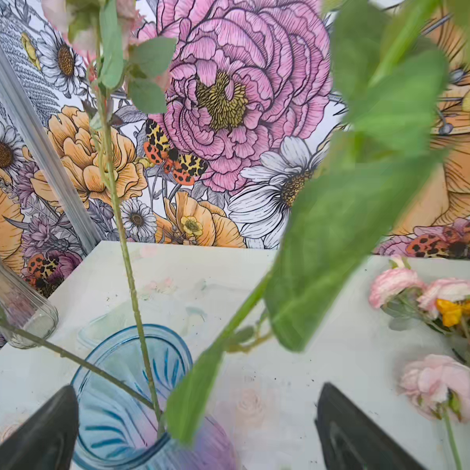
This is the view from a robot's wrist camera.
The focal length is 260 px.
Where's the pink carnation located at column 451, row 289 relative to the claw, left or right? right
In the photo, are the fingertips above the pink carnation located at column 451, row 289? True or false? false
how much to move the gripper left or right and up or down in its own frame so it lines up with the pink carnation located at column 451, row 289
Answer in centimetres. right: 36.0 centimetres, then down: 12.5 centimetres
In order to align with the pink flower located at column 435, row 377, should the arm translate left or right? right
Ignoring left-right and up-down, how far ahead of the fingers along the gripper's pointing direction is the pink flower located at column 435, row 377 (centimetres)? 14.5 centimetres
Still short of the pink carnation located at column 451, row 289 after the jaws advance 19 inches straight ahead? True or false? false
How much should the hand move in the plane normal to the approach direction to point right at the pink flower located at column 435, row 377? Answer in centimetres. right: 28.0 centimetres, then down: 17.4 centimetres
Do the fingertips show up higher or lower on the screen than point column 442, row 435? higher
